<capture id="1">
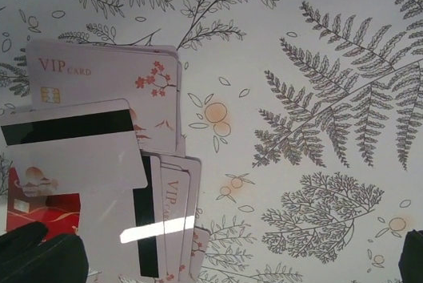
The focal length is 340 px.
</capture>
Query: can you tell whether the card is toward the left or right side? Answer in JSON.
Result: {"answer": "left"}
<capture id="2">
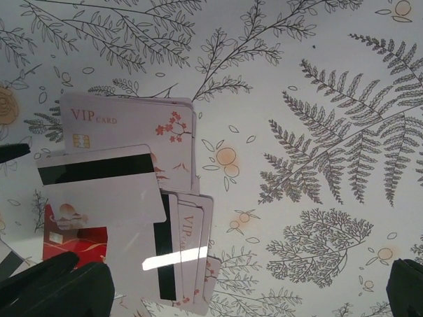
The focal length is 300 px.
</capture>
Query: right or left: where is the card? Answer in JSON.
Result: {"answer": "left"}
